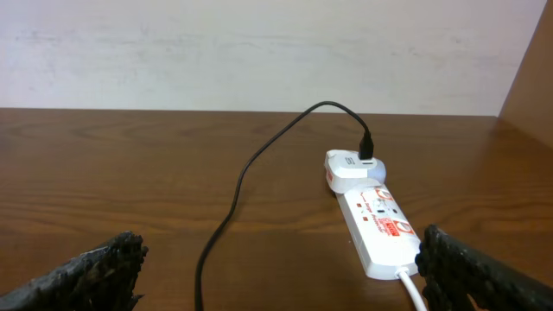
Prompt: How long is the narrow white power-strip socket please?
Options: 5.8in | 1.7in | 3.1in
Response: 5.8in

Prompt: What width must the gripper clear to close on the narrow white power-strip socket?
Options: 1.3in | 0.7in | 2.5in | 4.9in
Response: 2.5in

